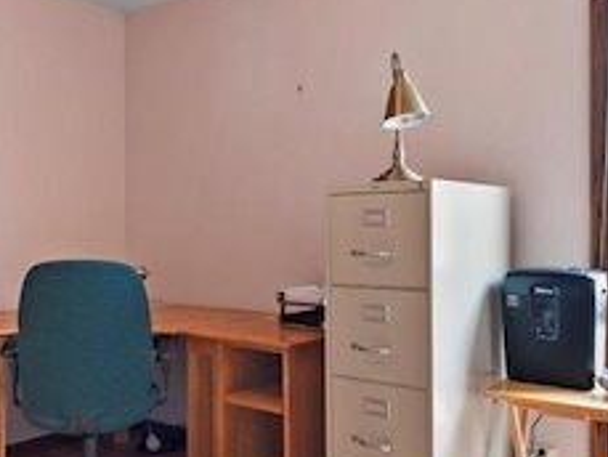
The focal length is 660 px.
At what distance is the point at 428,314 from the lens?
81.8 inches

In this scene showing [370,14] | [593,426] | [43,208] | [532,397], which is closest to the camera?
[532,397]

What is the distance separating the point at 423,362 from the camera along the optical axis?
2.10 m

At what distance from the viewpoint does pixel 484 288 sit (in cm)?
239

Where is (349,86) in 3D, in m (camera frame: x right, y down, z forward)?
(0.20, -0.66, 3.16)

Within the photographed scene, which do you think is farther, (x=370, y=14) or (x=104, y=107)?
(x=104, y=107)

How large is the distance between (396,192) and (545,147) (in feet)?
2.68

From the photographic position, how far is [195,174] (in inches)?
148

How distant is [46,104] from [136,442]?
1998 millimetres

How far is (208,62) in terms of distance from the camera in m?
3.68

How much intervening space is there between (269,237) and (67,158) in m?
1.33

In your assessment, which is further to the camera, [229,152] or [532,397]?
[229,152]

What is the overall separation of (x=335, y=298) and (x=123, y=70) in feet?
8.26

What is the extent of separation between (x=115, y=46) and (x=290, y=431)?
269 cm

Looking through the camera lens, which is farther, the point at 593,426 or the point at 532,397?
the point at 593,426

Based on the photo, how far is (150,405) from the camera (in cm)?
250

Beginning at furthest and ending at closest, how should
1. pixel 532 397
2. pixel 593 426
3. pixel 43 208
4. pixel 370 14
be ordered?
pixel 43 208, pixel 370 14, pixel 593 426, pixel 532 397

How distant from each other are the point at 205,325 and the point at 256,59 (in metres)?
1.45

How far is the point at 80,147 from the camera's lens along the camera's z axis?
152 inches

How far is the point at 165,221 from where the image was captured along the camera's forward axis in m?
3.91

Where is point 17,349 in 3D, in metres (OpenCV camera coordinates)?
(-1.11, 0.47, 2.43)

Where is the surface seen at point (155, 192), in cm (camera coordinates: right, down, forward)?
(-92, -21, 396)

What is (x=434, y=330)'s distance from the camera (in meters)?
2.08
